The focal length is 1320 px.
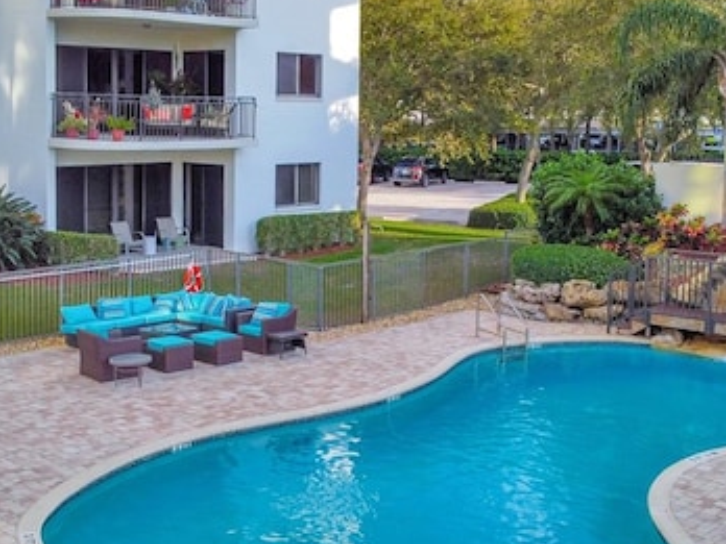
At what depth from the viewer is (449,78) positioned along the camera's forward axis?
40.2m

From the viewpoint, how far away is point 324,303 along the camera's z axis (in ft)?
81.4

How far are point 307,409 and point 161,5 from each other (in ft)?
54.4

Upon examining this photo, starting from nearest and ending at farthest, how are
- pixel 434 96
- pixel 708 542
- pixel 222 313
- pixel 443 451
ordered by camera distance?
pixel 708 542 < pixel 443 451 < pixel 222 313 < pixel 434 96

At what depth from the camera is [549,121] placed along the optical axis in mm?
47516

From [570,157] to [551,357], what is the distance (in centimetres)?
757

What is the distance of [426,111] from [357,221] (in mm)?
6074

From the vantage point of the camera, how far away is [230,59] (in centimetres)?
3287

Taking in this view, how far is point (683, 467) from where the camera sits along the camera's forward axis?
16.2 m

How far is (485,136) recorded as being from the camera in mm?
41829

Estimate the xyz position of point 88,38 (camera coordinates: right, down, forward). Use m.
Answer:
(-6.57, -5.59, 31.78)

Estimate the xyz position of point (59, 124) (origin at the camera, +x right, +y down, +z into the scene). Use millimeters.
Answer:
(-6984, -3401, 30418)

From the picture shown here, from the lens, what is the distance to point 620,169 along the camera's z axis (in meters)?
29.0

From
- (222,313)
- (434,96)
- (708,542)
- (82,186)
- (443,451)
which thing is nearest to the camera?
(708,542)

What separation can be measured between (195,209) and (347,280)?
981 centimetres

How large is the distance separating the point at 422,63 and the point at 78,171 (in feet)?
40.8

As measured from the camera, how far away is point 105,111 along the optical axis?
31497 millimetres

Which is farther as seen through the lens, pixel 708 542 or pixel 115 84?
pixel 115 84

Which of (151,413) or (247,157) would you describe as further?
(247,157)

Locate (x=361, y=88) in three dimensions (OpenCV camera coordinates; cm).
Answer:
(-4, -558, 4046)

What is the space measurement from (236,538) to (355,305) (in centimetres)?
1163

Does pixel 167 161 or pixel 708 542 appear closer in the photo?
pixel 708 542

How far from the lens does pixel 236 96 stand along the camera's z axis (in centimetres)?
3276
